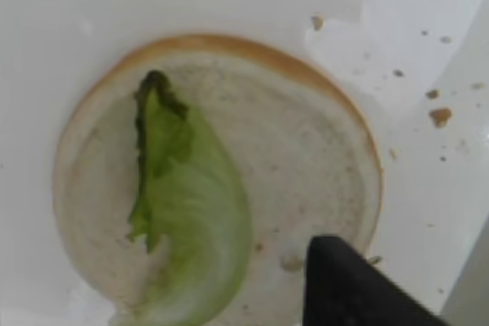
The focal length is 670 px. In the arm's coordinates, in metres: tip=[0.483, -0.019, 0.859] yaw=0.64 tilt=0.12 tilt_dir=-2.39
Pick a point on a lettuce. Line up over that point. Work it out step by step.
Lettuce: at (190, 222)
Spot straight below the gripper: (177, 131)
Offset right in the image ~ 0.005 m
Offset up in the image ~ -0.027 m
Image right, in the arm's axes = (cos(yaw), sin(yaw)) = (cos(0.64), sin(0.64)) = (0.802, 0.597)
Image up, in the arm's axes = (-sin(yaw), cos(yaw)) = (-0.597, 0.802)
Move = offset right * image right + offset up * image up = 0.005 * (0.802, 0.597) + (-0.027) * (-0.597, 0.802) = (0.020, -0.019) m
Goal = tip + move = (0.483, -0.019) + (0.020, -0.019) = (0.503, -0.038) m
Distance to move = sqrt(0.020**2 + (-0.019)**2) = 0.028 m
Already lined up (within 0.02 m)? 0.028 >= 0.02, so no
